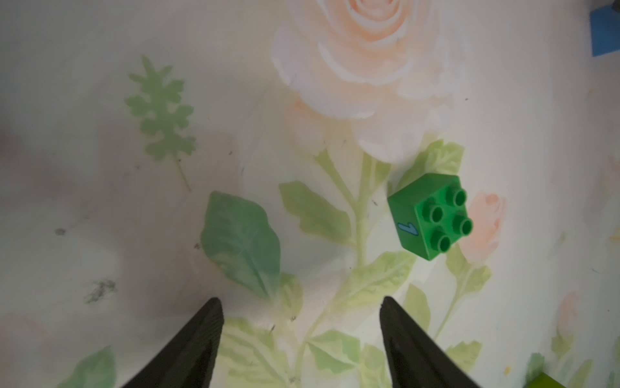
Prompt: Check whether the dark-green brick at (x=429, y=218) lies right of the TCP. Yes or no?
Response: Yes.

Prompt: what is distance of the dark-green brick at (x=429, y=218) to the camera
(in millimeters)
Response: 104 mm.

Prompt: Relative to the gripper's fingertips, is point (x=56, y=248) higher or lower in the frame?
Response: Higher.

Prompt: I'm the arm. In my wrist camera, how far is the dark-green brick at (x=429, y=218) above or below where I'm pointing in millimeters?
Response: Up by 29 mm.

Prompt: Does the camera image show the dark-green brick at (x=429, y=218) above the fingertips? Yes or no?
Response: Yes.

